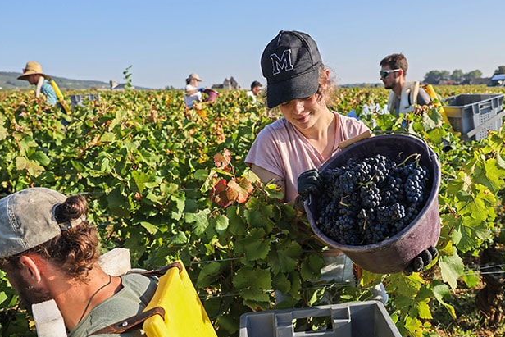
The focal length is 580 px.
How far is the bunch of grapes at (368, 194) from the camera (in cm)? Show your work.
Opposite edges: (306, 199), (427, 199)
Physical span: about 36.0 cm
Span in the image = 427 - 306 = 121 px
Distance = focal length * physical span / span in the image = 580 * 36.0 / 121 = 172.6 cm
